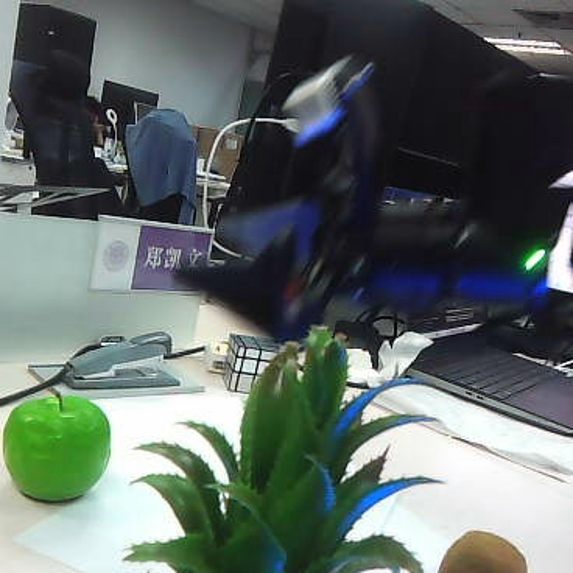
Let me know whether the apple seen at (58, 436) exceeds 2 inches in width. (yes/no)

Yes

Depth reading at the apple seen at (58, 436)? Answer in a sentence.

Relative to the camera, the apple seen at (58, 436) sits at a depth of 19.6 inches.

